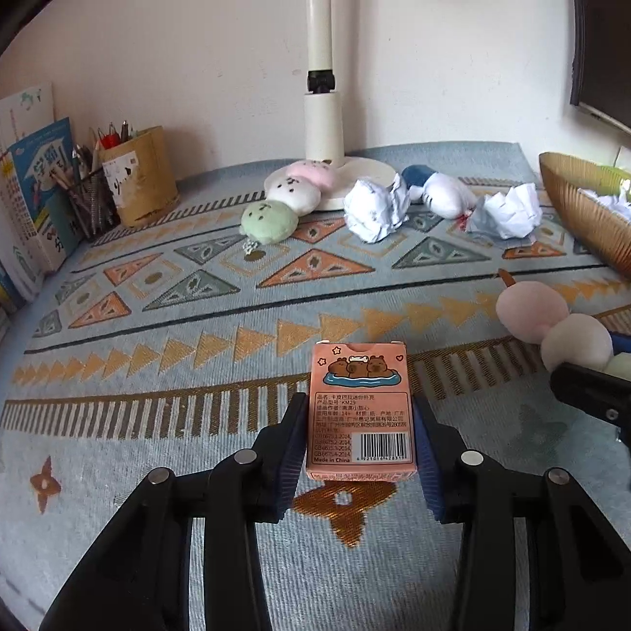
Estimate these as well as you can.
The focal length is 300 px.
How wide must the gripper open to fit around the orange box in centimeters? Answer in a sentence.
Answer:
The physical width of the orange box comes out to 3.9 centimetres.
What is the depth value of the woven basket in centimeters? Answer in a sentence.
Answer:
Along the camera's viewing axis, the woven basket is 20.5 centimetres out.
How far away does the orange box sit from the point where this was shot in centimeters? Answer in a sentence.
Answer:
The distance from the camera to the orange box is 10.4 centimetres.
